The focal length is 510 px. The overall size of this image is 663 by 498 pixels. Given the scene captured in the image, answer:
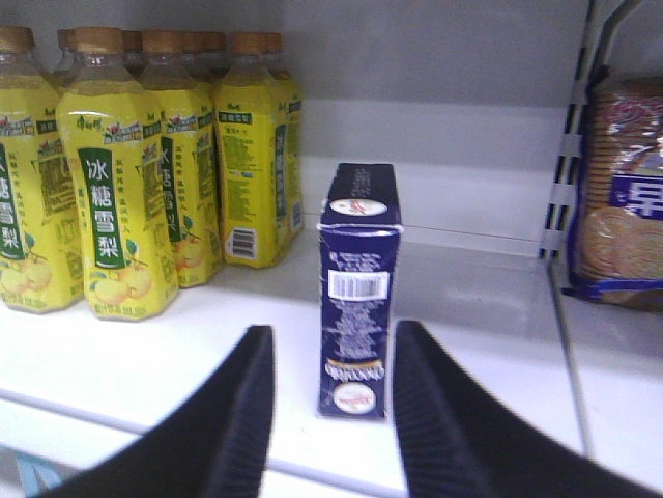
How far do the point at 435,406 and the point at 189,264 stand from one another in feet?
1.288

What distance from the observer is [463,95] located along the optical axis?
50.6 centimetres

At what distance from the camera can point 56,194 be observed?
1.301 ft

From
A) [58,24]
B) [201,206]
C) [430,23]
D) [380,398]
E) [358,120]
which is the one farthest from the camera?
[58,24]

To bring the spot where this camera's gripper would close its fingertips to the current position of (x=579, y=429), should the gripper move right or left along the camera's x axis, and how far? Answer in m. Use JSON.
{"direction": "right", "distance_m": 0.147}

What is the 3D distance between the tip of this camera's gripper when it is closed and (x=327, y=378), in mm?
177

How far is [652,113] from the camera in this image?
402mm

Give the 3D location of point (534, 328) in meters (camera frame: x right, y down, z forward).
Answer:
(0.162, 0.076, 0.409)

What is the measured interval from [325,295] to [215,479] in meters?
0.210

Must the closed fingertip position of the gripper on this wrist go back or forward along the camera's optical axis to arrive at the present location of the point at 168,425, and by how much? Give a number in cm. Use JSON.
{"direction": "back", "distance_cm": 4.5}

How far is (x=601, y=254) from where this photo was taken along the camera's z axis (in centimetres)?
42.6

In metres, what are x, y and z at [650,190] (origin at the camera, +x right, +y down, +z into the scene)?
(0.250, -0.033, 0.404)

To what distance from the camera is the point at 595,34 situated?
453mm

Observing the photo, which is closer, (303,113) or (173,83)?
(173,83)

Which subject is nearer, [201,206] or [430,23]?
[201,206]

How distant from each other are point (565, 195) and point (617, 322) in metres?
0.148

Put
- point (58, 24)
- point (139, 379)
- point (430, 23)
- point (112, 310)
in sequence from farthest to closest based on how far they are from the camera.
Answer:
point (58, 24) > point (430, 23) > point (112, 310) > point (139, 379)

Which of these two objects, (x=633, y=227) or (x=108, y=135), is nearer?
(x=108, y=135)

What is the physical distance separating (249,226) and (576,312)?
29.7 centimetres

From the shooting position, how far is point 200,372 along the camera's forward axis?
13.69 inches

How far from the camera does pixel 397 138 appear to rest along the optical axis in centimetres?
54.0

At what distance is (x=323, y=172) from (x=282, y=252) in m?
0.112

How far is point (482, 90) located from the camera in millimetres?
499

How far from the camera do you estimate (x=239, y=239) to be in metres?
0.491

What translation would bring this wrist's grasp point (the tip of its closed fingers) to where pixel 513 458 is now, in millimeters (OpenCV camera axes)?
(23, -1, -55)

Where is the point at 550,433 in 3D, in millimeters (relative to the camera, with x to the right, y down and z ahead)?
(127, 117, 299)

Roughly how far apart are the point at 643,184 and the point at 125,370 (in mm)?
411
